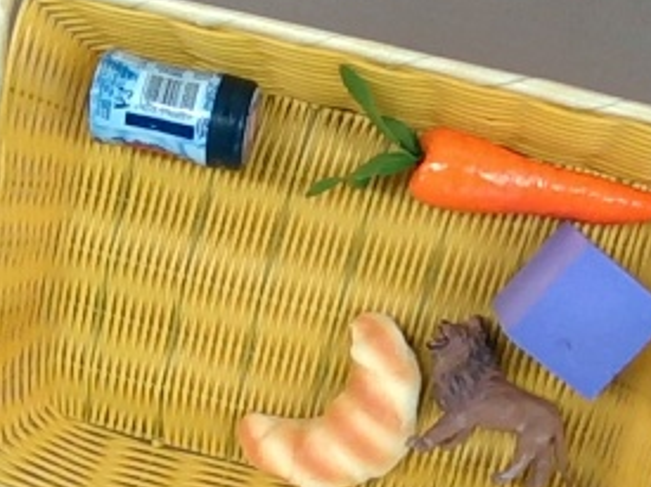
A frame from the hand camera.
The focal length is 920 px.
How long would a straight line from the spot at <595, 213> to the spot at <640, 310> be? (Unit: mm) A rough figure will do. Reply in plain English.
From the spot at <595, 213> to the spot at <640, 310> it is 59 millimetres.

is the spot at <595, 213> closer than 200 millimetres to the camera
Nope

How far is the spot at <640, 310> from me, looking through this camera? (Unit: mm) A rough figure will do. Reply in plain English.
The z-distance from the camera to the spot at <640, 310> is 443 millimetres.

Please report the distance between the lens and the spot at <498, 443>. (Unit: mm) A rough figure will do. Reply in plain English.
The estimated depth of the spot at <498, 443> from the camera is 519 millimetres.

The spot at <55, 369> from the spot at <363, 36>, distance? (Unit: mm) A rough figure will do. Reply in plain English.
Going straight from the spot at <55, 369> to the spot at <363, 36> covers 262 millimetres.

